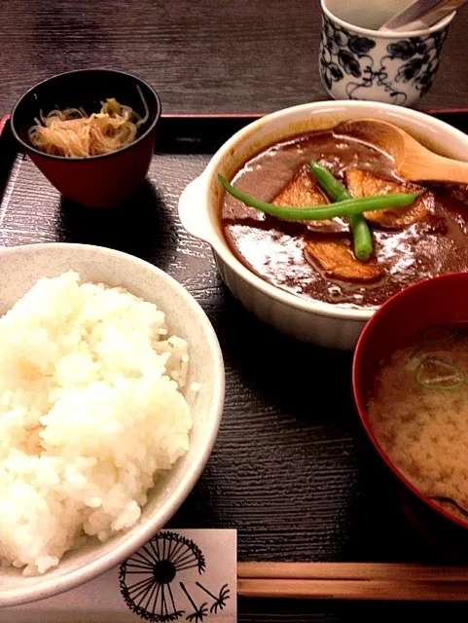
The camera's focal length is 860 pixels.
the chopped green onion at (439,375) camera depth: 377 millimetres
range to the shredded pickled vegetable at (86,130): 476 millimetres
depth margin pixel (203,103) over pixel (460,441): 205 millimetres
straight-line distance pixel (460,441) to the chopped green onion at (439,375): 33 millimetres
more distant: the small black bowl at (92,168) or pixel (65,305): The small black bowl at (92,168)
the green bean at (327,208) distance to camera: 437 millimetres
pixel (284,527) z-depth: 380 millimetres
